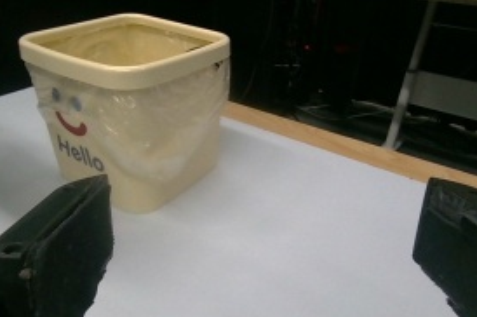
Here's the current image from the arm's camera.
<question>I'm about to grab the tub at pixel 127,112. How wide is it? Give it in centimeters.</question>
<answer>17.9 cm</answer>
